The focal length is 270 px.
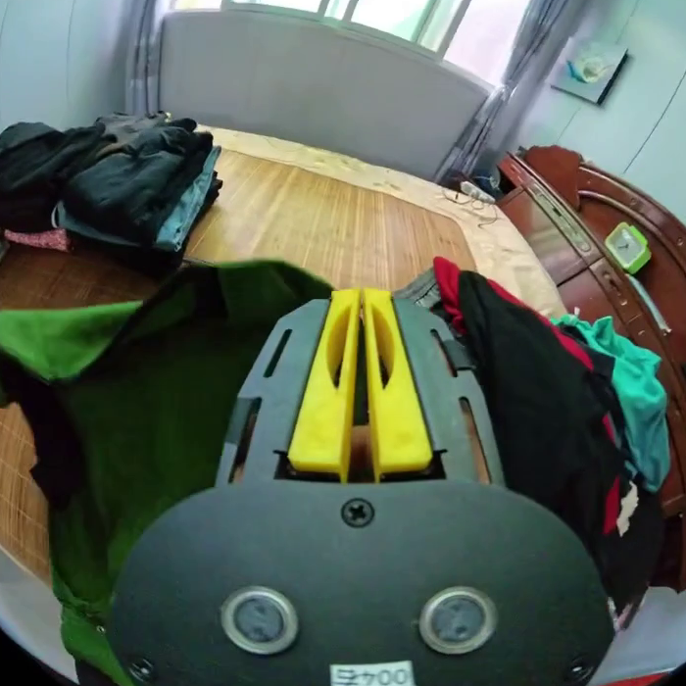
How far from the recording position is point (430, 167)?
194.8 centimetres

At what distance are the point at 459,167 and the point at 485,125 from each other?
439 mm

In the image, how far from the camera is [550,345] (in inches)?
20.97

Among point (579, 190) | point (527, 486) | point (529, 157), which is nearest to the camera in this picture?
point (527, 486)

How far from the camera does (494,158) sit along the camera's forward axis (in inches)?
71.45

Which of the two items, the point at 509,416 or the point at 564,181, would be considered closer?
the point at 509,416

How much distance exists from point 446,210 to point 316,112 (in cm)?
135.7

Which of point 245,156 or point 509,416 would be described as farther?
point 245,156

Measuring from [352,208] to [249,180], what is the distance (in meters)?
0.449

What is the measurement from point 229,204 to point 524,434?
110.0 centimetres

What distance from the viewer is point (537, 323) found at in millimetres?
572

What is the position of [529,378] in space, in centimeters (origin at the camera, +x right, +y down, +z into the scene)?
(38.7, 8.6, 48.7)

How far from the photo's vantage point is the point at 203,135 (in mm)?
617

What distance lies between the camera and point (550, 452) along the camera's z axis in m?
0.400

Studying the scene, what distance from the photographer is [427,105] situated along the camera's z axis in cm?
150.6

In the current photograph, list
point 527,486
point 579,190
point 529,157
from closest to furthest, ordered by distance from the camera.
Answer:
point 527,486
point 579,190
point 529,157

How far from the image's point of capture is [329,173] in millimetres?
1151

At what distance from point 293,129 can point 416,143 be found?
3.335ft

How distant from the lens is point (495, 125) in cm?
158.4

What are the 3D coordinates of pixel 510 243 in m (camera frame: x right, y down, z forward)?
(0.884, -0.506, 1.199)

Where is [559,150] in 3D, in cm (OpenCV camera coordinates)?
(143.3, -123.0, 113.0)

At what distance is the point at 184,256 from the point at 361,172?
3.302ft
